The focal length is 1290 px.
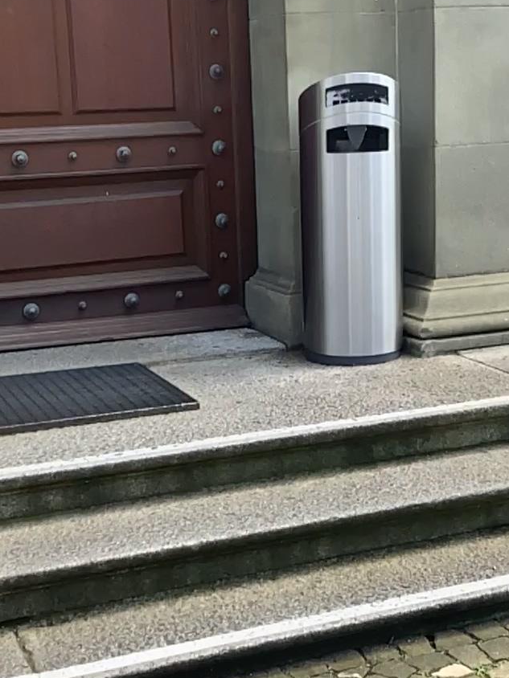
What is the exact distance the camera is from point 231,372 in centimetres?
443

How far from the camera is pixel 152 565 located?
3508mm

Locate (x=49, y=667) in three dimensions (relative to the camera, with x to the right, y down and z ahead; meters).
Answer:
(-0.47, 0.76, 3.02)

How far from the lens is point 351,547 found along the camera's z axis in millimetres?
3605

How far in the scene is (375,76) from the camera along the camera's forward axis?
4.83 meters

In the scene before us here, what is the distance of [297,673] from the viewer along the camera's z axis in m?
3.14

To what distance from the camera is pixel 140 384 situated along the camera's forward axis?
14.1ft

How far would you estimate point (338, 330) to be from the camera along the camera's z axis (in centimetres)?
467

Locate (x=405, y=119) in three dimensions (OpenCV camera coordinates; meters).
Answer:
(0.58, -0.84, 4.89)

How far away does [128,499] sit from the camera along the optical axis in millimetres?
3670

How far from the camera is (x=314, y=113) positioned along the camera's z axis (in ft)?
15.4
